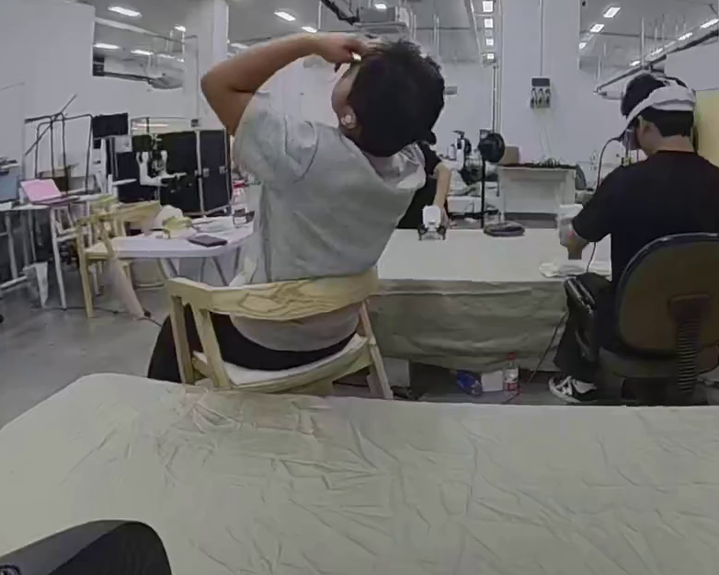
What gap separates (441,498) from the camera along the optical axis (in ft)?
2.54

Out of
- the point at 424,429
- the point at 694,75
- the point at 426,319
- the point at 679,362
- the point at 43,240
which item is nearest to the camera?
the point at 424,429

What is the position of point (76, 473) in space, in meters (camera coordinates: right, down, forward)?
(-0.537, 0.337, 0.858)

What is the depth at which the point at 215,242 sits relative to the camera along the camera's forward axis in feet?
5.60

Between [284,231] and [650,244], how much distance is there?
925mm

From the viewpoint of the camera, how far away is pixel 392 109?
1.00m

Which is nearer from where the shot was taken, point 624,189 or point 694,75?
point 624,189

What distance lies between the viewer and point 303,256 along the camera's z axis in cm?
123.1

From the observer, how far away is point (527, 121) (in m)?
5.93

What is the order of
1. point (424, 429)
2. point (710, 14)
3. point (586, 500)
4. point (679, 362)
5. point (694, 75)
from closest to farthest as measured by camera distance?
point (586, 500), point (424, 429), point (679, 362), point (694, 75), point (710, 14)

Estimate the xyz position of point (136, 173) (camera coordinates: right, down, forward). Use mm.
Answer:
(-2832, -1368, 6146)

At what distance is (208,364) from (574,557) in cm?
101.2

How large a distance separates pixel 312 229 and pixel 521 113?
5532 millimetres

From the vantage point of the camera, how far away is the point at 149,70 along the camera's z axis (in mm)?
8030

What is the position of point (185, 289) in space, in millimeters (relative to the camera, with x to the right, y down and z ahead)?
(-446, 7, 1300)

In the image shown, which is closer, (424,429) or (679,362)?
(424,429)

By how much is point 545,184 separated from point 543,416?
5.45 m

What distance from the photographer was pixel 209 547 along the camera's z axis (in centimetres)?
69.2

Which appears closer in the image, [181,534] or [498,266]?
[181,534]

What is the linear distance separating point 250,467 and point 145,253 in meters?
1.06

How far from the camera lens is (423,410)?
3.446 feet

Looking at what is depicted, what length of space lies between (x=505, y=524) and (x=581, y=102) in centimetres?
629.0

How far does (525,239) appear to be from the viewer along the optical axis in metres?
2.67
